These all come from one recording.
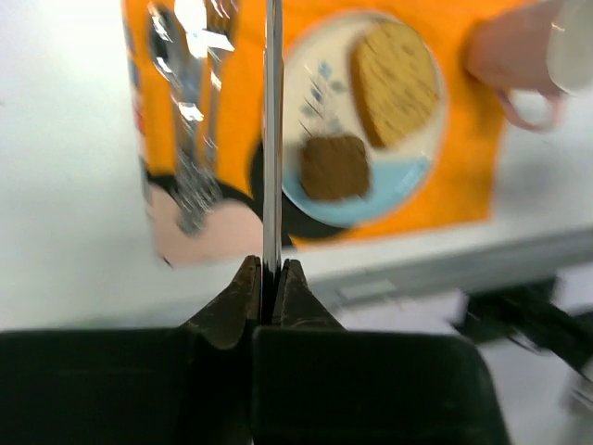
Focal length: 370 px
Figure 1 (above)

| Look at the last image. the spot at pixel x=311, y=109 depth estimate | 13.7 inches. |
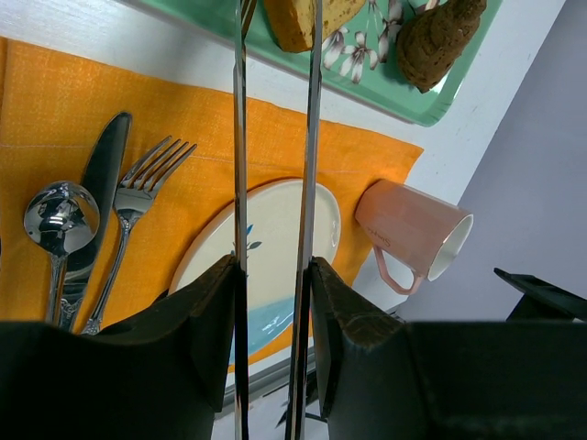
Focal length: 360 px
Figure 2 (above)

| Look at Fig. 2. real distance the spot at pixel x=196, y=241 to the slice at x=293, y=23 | 6.3 inches. |
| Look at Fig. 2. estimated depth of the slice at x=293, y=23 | 8.3 inches. |
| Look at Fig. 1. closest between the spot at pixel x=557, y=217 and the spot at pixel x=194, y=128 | The spot at pixel x=194, y=128. |
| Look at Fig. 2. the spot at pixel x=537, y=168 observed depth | 26.9 inches. |
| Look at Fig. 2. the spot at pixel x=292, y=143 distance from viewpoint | 11.3 inches. |
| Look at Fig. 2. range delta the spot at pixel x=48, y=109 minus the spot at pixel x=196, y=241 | -3.9 inches. |
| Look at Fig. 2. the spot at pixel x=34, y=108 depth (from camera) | 6.4 inches. |
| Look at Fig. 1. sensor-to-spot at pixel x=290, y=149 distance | 13.9 inches. |
